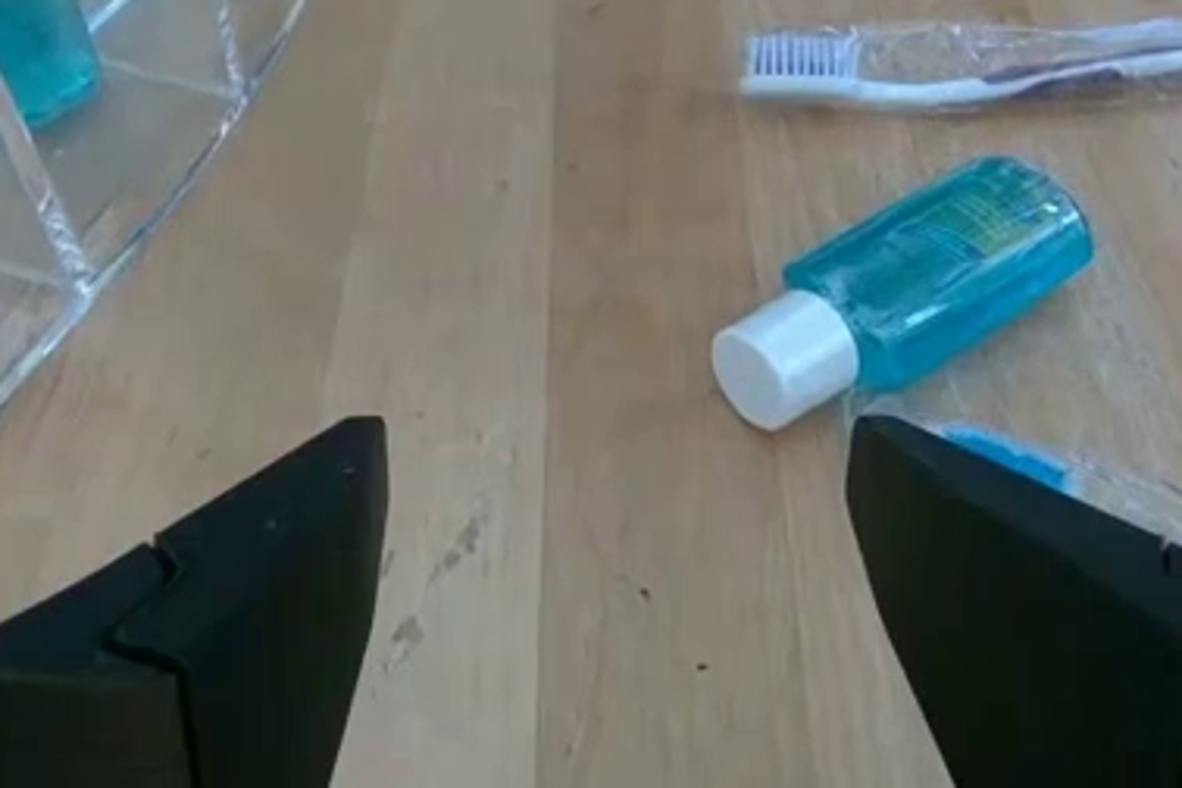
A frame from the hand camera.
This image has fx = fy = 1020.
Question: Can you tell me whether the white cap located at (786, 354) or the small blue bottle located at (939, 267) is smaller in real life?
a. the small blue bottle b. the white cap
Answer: b

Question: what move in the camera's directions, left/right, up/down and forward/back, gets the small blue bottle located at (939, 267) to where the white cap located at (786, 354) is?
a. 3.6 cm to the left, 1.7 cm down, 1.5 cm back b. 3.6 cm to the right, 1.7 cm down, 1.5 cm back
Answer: a

